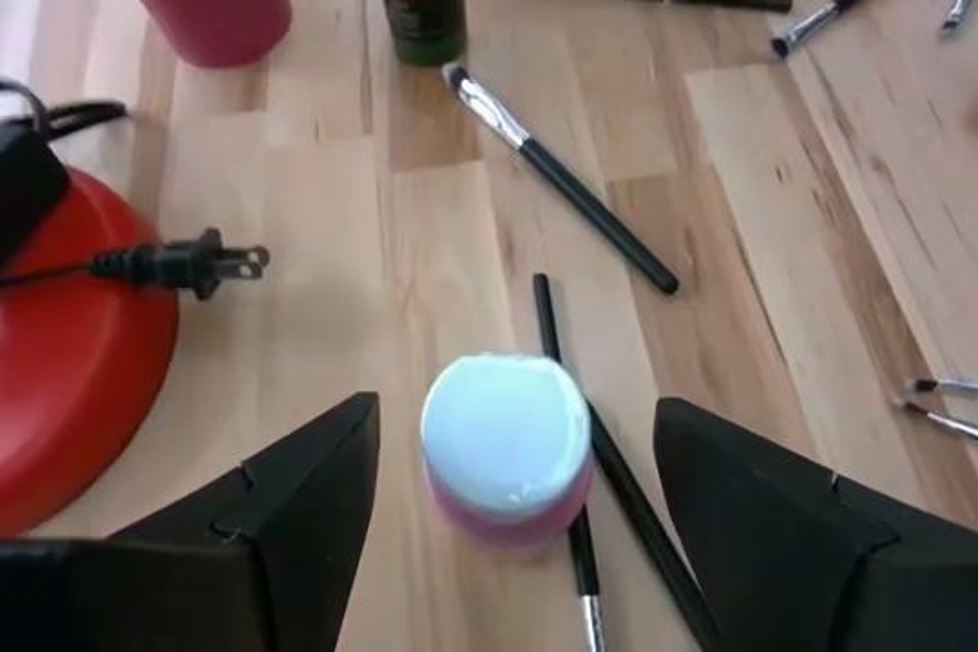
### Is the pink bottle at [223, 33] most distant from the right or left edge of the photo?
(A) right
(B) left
A

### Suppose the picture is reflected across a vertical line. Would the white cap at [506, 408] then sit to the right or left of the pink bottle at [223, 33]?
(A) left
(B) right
A

